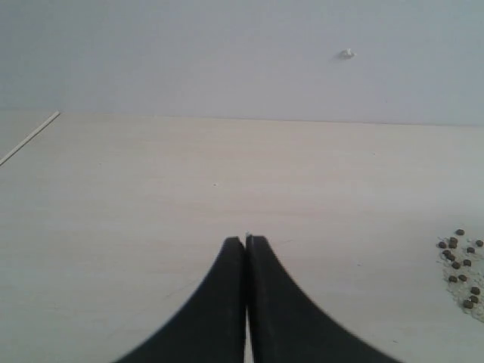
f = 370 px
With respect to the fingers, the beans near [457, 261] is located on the right.
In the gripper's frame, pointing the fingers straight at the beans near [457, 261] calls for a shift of 22.7 centimeters to the right and 16.3 centimeters down.
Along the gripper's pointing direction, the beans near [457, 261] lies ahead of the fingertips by 23.5 centimeters.
